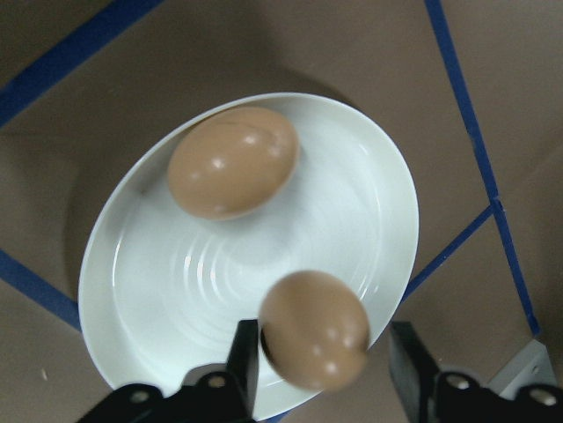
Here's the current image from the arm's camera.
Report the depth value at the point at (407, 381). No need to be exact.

124 millimetres

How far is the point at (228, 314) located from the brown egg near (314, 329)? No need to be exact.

96 millimetres

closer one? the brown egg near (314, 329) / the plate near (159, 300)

The brown egg

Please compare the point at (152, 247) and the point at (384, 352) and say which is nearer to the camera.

The point at (152, 247)

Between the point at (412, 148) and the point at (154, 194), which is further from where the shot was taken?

The point at (412, 148)

